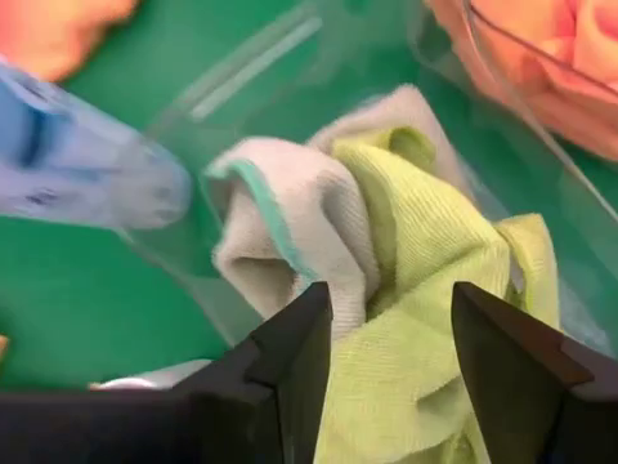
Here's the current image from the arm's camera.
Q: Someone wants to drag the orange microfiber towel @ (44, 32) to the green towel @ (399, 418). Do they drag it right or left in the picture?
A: right
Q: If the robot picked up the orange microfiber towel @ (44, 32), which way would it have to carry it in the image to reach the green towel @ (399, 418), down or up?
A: down
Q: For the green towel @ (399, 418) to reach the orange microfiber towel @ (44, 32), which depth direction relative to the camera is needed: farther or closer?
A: farther
